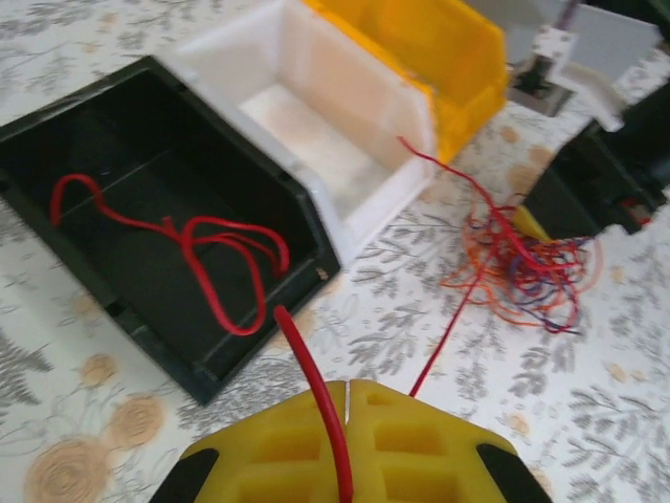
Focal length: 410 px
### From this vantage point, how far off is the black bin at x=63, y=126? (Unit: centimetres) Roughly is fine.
23 cm

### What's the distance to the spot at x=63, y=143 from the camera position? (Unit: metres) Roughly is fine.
0.24 m

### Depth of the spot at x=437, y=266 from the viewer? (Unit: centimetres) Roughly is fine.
32 cm

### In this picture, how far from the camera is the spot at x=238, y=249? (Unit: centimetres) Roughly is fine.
29 cm

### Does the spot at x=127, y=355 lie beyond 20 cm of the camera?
yes

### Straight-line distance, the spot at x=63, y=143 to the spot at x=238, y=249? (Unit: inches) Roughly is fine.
5 in

